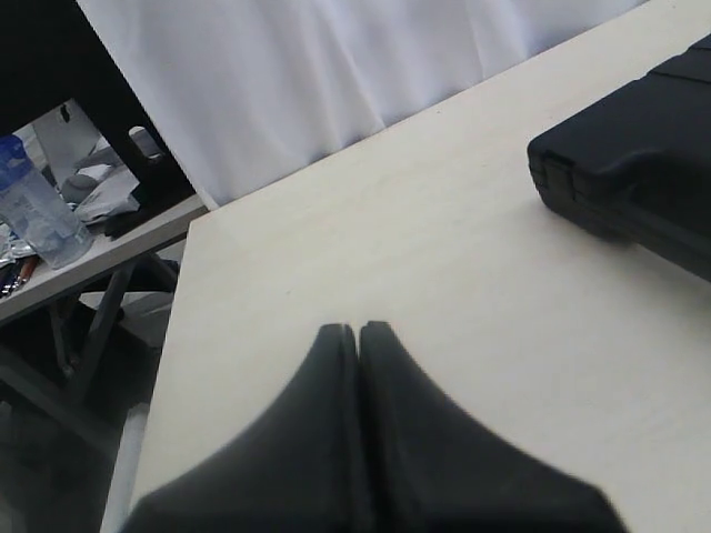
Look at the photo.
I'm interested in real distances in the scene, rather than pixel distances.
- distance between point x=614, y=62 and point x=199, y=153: 45.8 centimeters
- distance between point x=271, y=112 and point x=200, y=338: 27.6 centimeters
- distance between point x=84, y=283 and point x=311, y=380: 79.0 centimeters
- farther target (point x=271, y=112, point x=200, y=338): Point x=271, y=112
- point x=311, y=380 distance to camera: 8.9 centimeters
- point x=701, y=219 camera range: 31.2 centimeters
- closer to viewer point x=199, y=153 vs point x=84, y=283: Point x=199, y=153
